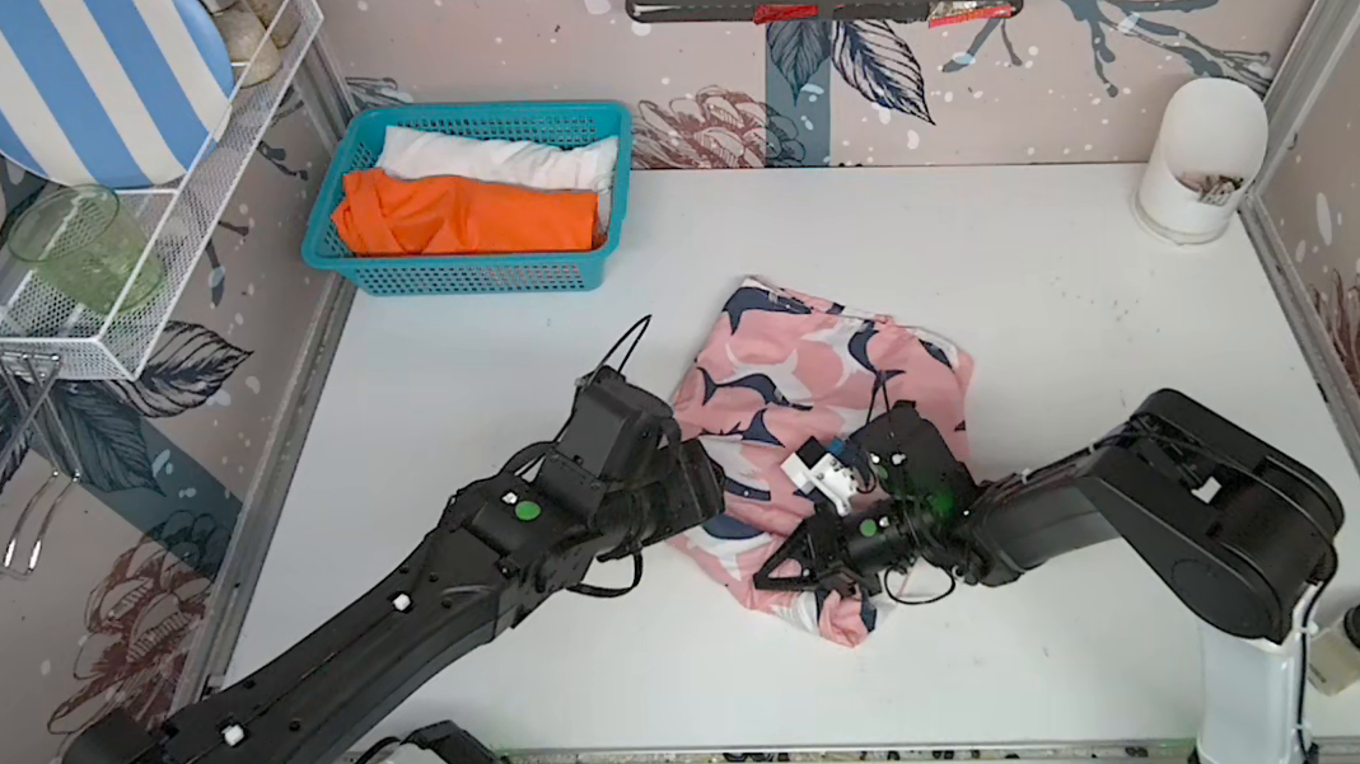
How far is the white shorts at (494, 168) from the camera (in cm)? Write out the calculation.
Edges: (375, 161), (614, 175)
Physical size ≈ 30.2 cm
Size in pixels = √((614 − 375)² + (175 − 161)²) = 239 px
Focal length ≈ 920 px
Distance from the camera = focal length × physical size ÷ size in pixels = 920 × 30.2 ÷ 239 = 116.3 cm
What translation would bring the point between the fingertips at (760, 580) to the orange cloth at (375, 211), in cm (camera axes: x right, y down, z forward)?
-45.0, -35.7, 20.7
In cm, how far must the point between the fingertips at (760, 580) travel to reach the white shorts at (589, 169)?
53.2
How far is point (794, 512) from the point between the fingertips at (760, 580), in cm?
7.6
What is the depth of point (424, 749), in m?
0.651
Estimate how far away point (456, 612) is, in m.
0.522
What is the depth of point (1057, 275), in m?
1.131
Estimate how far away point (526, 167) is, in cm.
115.7
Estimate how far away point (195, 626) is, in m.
0.908
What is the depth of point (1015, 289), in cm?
111.5
